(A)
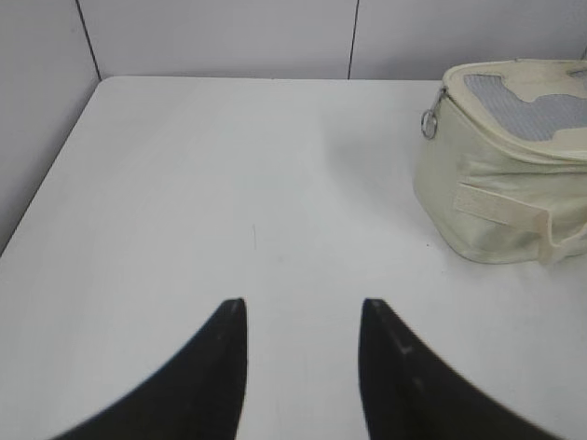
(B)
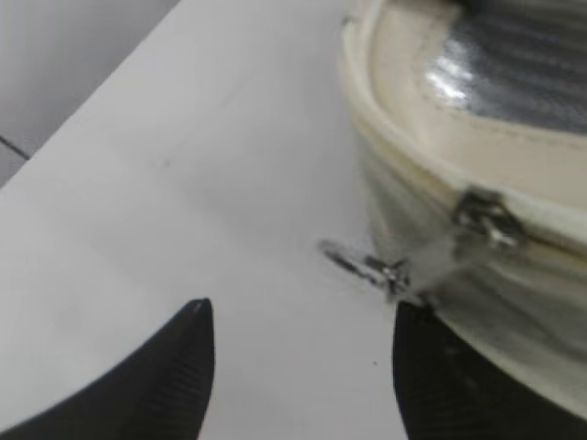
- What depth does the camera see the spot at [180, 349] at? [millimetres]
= 92
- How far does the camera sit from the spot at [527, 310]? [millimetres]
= 111
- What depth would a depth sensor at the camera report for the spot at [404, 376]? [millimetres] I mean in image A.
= 82
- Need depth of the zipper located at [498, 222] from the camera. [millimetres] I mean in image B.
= 83
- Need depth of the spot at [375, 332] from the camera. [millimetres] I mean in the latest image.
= 216
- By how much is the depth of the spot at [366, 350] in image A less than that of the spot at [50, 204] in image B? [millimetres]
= 194
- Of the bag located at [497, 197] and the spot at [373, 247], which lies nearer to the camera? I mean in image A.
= bag located at [497, 197]
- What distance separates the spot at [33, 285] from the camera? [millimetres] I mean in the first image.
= 441
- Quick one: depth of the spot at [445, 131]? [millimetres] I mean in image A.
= 440
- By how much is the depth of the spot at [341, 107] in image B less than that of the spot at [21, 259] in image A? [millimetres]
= 186
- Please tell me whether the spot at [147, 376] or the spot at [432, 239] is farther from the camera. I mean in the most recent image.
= spot at [432, 239]
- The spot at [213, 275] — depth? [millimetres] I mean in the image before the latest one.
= 451
